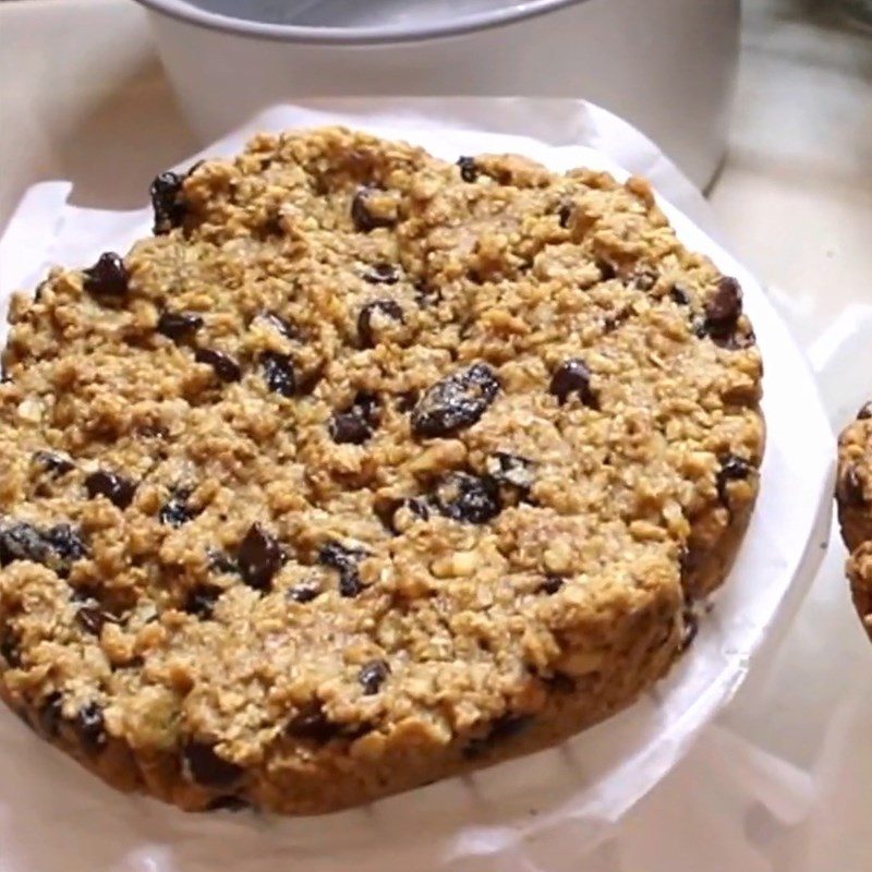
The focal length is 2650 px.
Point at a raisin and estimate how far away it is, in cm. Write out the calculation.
Location: (456, 401)
Edge pixels: (412, 431), (495, 374)
Size in pixels = sqrt((495 - 412)^2 + (431 - 374)^2) = 101 px
Physical size: about 1.7 cm
Depth = focal length * physical size / size in pixels = 2650 * 1.7 / 101 = 44.6 cm
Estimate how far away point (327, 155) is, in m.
0.487
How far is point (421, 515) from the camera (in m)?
0.438
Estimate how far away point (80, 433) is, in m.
0.458
